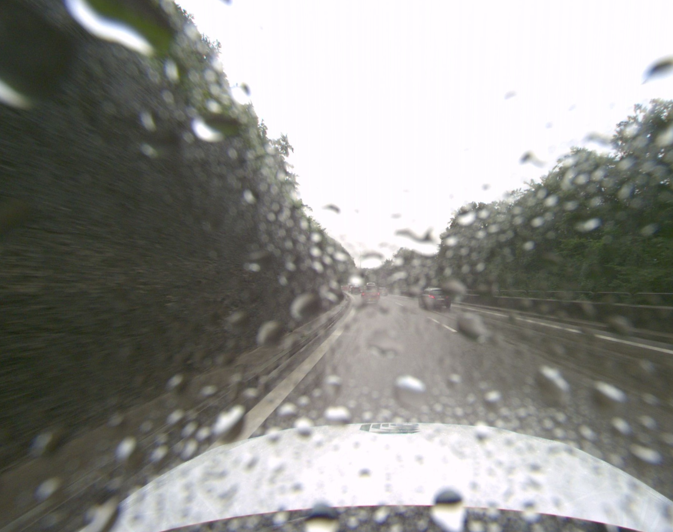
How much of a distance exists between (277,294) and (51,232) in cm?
737

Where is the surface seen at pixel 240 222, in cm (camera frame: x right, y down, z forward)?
(-248, -113, 1016)

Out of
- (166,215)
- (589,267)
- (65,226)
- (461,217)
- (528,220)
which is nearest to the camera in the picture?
(65,226)

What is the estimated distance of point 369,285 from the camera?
32253mm

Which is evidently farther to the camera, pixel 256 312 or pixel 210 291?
pixel 256 312

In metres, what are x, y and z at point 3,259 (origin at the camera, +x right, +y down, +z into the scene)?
(-2.93, -0.04, 3.67)

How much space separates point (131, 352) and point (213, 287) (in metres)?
2.81

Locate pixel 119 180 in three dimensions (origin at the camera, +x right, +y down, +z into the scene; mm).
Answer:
(-3025, -1190, 5689)

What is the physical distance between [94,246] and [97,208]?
20.1 inches

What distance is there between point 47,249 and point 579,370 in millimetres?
7696

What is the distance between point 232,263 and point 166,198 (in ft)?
7.33

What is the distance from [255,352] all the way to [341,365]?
7.07 ft

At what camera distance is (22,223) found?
13.0ft

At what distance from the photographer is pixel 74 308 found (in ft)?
13.7

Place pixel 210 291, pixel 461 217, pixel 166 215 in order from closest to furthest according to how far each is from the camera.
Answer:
pixel 166 215 → pixel 210 291 → pixel 461 217

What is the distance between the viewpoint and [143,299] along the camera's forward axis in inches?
209

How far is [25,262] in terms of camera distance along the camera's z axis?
12.4 feet

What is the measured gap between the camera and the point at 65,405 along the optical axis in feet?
12.3

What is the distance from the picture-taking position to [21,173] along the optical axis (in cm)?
412

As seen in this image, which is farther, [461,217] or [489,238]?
[461,217]

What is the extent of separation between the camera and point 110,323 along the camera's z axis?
4550 mm

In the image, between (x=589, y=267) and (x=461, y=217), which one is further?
(x=461, y=217)

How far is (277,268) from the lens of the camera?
12656 millimetres
